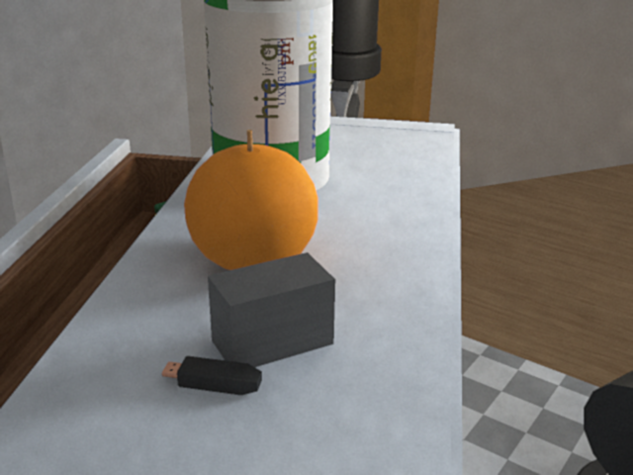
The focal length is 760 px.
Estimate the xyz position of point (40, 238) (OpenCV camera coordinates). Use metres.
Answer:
(-0.172, 0.001, 0.475)

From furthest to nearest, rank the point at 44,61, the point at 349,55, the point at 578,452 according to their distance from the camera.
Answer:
the point at 44,61
the point at 349,55
the point at 578,452

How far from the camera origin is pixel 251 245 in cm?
35.0

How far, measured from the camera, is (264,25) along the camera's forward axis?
39.8cm

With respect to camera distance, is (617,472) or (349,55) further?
(349,55)

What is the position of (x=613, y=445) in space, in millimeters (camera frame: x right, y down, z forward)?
(271, 190, 696)

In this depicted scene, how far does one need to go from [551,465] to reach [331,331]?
619 mm

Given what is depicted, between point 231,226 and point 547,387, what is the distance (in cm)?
73.1

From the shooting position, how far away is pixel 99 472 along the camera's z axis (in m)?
0.260

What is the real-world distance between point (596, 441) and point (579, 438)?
7.20 inches

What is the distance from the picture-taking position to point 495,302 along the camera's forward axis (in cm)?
261.1

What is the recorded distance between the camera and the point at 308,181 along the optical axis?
36.5 cm

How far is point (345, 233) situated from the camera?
0.421m

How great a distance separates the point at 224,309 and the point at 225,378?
27 mm

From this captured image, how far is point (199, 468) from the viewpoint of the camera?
263mm

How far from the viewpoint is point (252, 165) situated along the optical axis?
1.153 ft

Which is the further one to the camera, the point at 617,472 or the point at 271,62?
the point at 617,472
